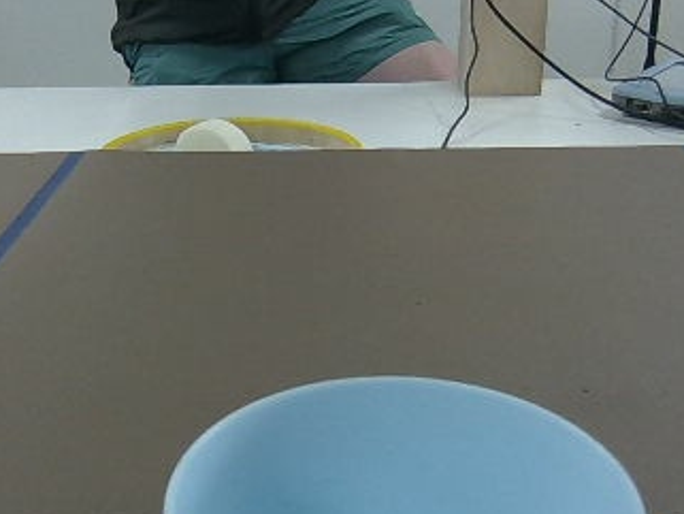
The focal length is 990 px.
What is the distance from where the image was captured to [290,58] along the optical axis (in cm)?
153.5

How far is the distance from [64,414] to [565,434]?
0.219 metres

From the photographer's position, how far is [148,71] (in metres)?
1.515

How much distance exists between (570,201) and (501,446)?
1.269 ft

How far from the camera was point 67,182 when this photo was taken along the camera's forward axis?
590 millimetres

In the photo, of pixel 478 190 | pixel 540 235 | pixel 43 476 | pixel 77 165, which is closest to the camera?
pixel 43 476

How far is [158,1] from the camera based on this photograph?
1.511m

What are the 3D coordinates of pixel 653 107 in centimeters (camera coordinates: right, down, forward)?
(33.8, -16.2, 110.6)

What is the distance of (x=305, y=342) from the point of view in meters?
0.399

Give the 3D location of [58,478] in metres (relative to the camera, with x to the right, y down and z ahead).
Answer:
(-0.091, 0.071, 0.311)

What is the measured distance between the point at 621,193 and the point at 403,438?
0.406 m

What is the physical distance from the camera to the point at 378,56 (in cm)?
150.5

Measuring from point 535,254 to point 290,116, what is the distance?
71.6 cm

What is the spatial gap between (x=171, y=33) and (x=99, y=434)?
1.250m

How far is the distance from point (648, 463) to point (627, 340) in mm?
89

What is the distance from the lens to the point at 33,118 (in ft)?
3.819

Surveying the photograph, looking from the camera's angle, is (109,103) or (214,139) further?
(109,103)

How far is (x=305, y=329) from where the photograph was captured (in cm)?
40.9

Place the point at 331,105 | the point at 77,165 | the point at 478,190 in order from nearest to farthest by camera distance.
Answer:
the point at 478,190
the point at 77,165
the point at 331,105

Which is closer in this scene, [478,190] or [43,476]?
[43,476]

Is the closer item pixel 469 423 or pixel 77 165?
pixel 469 423

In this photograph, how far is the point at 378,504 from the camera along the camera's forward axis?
19.8 centimetres

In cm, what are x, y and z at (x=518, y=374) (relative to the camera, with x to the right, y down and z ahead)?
(6.6, 4.4, 37.4)
